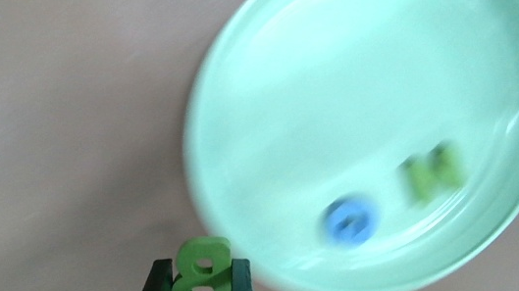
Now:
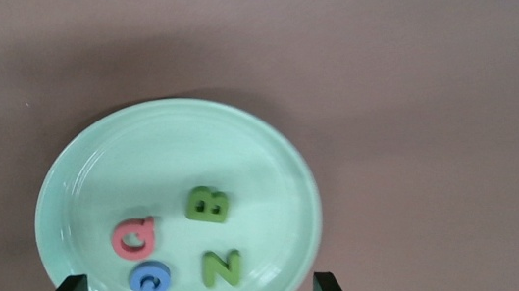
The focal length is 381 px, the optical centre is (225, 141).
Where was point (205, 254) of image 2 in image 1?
[407, 165]
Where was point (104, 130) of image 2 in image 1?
[238, 38]
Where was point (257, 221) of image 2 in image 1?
[459, 95]
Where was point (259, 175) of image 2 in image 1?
[444, 30]
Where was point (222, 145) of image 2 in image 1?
[384, 7]
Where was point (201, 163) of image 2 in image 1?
[365, 42]
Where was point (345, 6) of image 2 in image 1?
out of view
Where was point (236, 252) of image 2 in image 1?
[446, 146]
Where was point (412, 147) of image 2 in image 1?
out of view
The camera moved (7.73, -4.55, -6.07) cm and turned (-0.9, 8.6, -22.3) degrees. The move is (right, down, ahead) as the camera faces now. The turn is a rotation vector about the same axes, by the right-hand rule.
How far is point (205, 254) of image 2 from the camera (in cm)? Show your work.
In image 1: (407, 165)
Lens distortion: small
Corrected for the turn = (407, 165) rotated by (0.9, -8.6, 22.3) degrees = (322, 211)
Shift in x = 322 - 205 = 117 px
Pixels from centre = 322 - 225 = 97 px
Depth = (focal length * move right - pixels from centre * move ahead) / shift = (381 * 7.73 - 97 * (-6.07)) / 117 = (2945.13 - (-588.79)) / 117 = 3533.92 / 117 = 30.2 cm
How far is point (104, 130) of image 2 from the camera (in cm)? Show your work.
In image 1: (238, 38)
Lens distortion: small
Corrected for the turn = (238, 38) rotated by (0.9, -8.6, 22.3) degrees = (222, 34)
Shift in x = 222 - 104 = 118 px
Pixels from centre = 222 - 225 = -3 px
Depth = (focal length * move right - pixels from centre * move ahead) / shift = (381 * 7.73 - (-3) * (-6.07)) / 118 = (2945.13 - 18.21) / 118 = 2926.92 / 118 = 24.8 cm
